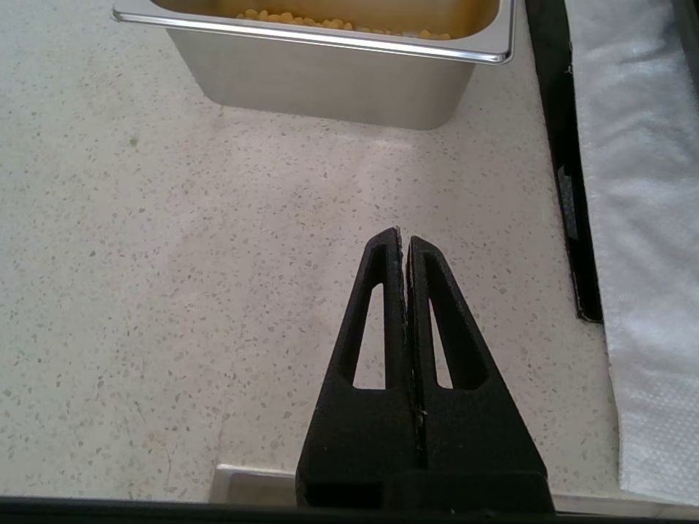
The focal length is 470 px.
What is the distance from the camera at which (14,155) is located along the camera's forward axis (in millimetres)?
338

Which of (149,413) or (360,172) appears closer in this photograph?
(149,413)

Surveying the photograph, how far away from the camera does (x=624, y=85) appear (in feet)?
1.167

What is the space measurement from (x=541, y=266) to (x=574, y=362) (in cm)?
6.1

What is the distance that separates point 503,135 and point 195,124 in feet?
0.739

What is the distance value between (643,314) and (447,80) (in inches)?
7.16

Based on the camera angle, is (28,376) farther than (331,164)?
No

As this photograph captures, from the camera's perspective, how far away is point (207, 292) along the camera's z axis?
0.285 metres

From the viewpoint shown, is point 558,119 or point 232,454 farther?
point 558,119

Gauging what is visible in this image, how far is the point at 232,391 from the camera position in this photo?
0.851 feet

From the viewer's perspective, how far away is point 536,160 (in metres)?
0.330

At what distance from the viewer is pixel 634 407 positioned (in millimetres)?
249

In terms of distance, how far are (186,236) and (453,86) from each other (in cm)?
19.5

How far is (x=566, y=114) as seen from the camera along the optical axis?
0.350 m

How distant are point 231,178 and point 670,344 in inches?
11.37

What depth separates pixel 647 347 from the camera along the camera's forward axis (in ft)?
0.860

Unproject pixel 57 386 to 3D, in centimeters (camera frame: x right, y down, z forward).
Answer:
(-16.4, 7.0, 26.3)

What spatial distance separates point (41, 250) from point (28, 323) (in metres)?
0.049

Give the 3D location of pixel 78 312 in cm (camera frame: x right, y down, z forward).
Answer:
(-16.2, 3.0, 28.1)

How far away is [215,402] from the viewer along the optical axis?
0.843 feet

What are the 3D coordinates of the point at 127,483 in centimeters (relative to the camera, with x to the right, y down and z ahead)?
(-11.4, 11.5, 24.1)
